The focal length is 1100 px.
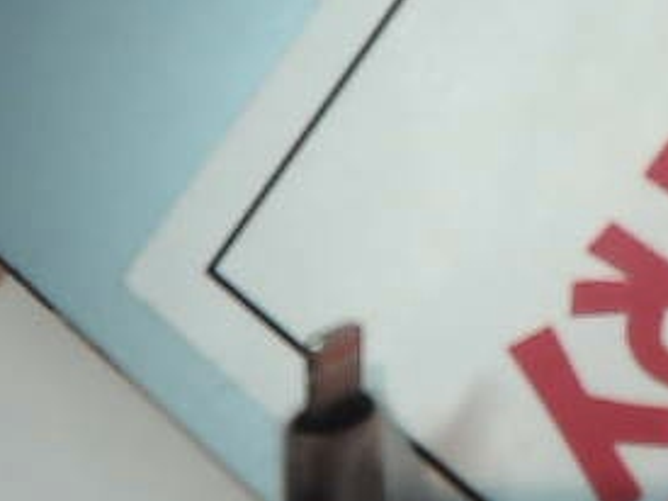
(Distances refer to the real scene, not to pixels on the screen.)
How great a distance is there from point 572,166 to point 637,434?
2.6cm

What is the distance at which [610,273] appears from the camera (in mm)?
101

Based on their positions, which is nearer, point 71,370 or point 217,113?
point 217,113

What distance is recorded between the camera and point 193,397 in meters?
0.118

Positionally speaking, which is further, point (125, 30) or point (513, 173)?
point (125, 30)

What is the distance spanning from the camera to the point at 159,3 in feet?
0.438

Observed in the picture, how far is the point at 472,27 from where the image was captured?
114 millimetres

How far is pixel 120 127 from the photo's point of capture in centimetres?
13.1

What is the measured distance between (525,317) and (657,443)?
0.017 metres

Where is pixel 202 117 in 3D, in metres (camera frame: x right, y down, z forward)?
(-0.015, -0.015, 0.127)

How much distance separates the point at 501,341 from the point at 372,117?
0.029m

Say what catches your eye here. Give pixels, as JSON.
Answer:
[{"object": "charging cable", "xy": [329, 460]}]

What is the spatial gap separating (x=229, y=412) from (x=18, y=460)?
4.9 centimetres

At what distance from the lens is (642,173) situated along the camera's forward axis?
0.102m

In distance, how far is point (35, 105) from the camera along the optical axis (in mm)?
138

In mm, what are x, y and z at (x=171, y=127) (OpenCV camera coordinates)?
(-18, -14, 128)

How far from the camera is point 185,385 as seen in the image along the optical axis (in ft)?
0.390

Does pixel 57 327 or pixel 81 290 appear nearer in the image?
pixel 81 290
